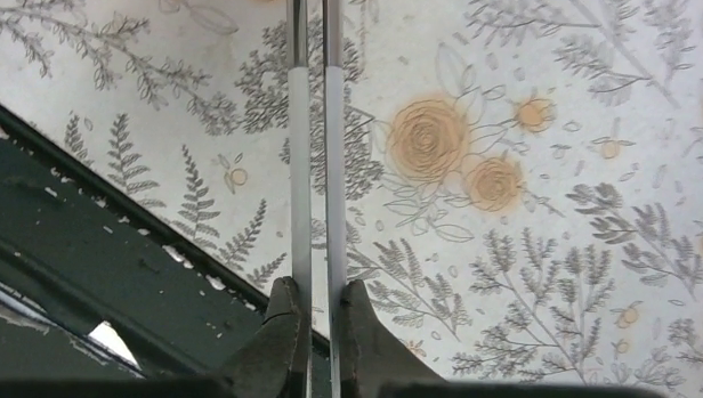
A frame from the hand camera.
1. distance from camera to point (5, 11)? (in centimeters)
20
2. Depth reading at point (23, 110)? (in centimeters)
20
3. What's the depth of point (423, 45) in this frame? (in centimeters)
23
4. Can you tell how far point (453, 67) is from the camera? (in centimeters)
24
